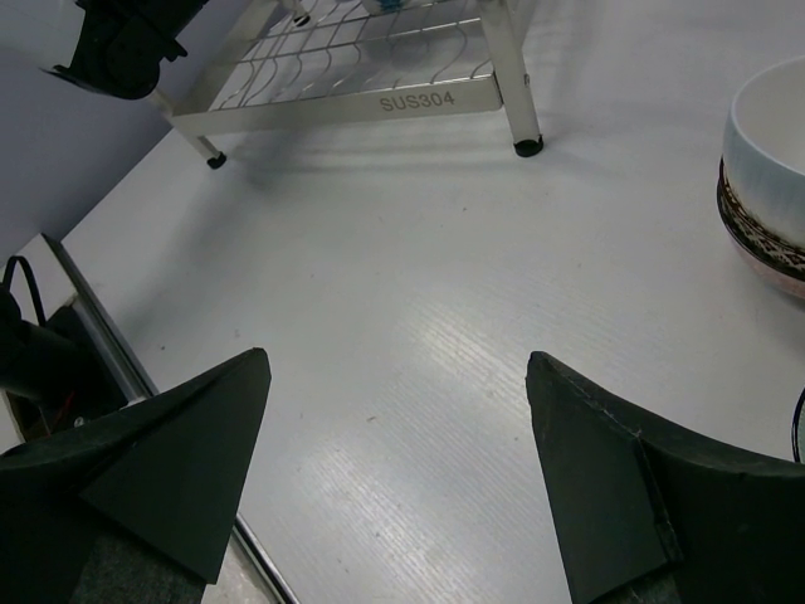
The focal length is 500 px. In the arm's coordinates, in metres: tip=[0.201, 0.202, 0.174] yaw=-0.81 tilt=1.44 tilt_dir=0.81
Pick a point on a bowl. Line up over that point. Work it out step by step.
Bowl: pixel (761, 179)
Spot straight below the gripper: (525, 477)
Error right in the image ≈ 0.134 m
Error up in the image ≈ 0.088 m
Image right, in the arm's axes = (cos(yaw), sin(yaw)) = (cos(-0.81), sin(-0.81)) = (0.689, -0.724)
Image up, in the arm's axes = (-sin(yaw), cos(yaw)) = (0.724, 0.689)
Move = error right × image right + error up × image up = 0.134 × (0.689, -0.724) + 0.088 × (0.724, 0.689) = (0.156, -0.036) m
Goal = tip + move = (0.201, 0.202) + (0.156, -0.036) = (0.357, 0.166) m
Length of the move = √(0.156² + (-0.036)²) = 0.160 m
Lined up before the move (within 0.02 m)? 0.160 ≥ 0.02, so no
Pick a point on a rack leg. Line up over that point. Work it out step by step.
Rack leg: pixel (512, 82)
Spot straight below the gripper: (525, 477)
Error right in the image ≈ 0.037 m, after correcting for the viewing angle (in raw pixels, the point is left of the landing spot)
Error up in the image ≈ 0.255 m
Image right, in the arm's axes = (cos(yaw), sin(yaw)) = (cos(-0.81), sin(-0.81)) = (0.689, -0.724)
Image up, in the arm's axes = (-sin(yaw), cos(yaw)) = (0.724, 0.689)
Move = error right × image right + error up × image up = 0.037 × (0.689, -0.724) + 0.255 × (0.724, 0.689) = (0.210, 0.149) m
Goal = tip + move = (0.201, 0.202) + (0.210, 0.149) = (0.411, 0.351) m
Length of the move = √(0.210² + 0.149²) = 0.257 m
Lined up before the move (within 0.02 m)? 0.257 ≥ 0.02, so no
